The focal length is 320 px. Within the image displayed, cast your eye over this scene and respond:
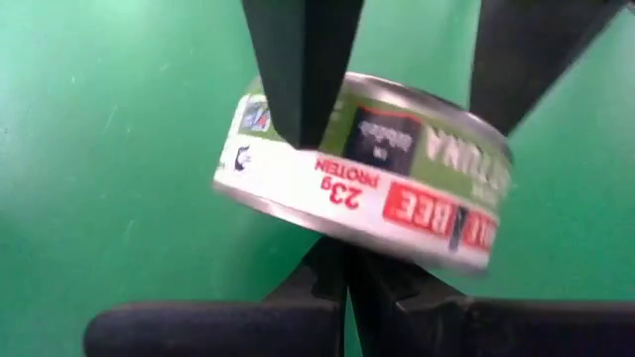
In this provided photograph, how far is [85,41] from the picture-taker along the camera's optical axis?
0.193 metres

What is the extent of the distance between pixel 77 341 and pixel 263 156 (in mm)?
105

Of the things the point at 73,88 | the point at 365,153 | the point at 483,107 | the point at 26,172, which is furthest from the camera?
the point at 73,88

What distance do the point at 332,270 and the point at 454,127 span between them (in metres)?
0.041

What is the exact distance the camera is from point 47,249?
0.129m

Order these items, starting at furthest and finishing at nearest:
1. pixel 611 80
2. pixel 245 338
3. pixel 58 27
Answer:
pixel 611 80 > pixel 58 27 > pixel 245 338

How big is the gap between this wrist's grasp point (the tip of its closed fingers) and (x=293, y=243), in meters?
0.038

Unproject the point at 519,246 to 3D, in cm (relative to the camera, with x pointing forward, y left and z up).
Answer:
(14.9, -9.4, -3.1)

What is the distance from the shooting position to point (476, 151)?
7.2 centimetres

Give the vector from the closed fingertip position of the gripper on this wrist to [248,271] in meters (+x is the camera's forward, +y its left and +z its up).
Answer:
(0.023, 0.039, -0.018)

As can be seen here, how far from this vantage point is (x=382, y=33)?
0.225m

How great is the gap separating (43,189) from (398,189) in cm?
15.9

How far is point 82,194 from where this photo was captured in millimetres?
142

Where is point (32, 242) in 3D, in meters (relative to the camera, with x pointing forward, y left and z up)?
(0.130, 0.117, -0.025)

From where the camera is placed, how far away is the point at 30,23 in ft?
0.643

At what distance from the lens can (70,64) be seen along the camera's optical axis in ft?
0.597

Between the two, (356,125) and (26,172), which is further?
(26,172)

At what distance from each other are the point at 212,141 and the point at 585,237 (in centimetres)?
19.1

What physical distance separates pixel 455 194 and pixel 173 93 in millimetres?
164

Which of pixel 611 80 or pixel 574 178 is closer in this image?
pixel 574 178

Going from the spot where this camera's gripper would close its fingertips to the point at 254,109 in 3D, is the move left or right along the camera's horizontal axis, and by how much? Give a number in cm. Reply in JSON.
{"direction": "left", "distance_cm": 2.6}

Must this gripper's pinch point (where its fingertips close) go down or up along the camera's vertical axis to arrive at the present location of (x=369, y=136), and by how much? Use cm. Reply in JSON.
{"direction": "up", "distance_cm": 2.8}

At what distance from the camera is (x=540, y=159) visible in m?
0.179

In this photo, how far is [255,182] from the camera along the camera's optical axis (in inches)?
2.88

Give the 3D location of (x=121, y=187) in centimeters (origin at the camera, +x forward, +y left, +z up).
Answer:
(14.6, 9.1, -0.3)

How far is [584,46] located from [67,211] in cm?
19.0
